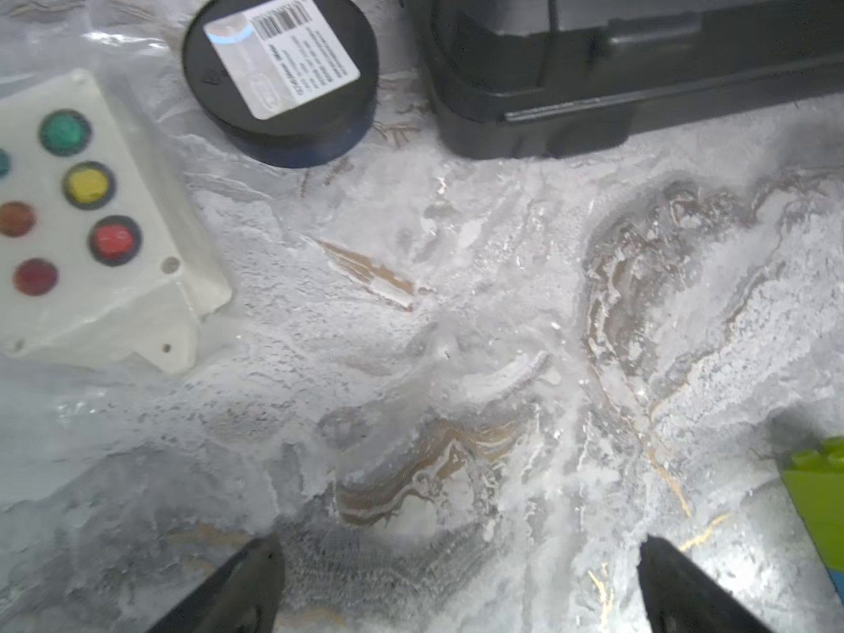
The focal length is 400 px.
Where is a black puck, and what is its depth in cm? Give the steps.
Position in the image: (280, 60)
Opposite edges: (188, 84), (376, 84)
Apparent size = 376 − 188 = 188 px
Actual size ≈ 7.8 cm
Depth = focal length × actual size / apparent size = 400 × 7.8 / 188 = 16.6 cm
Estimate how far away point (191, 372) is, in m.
0.160
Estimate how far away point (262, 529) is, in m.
0.150
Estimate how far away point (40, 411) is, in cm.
15.2
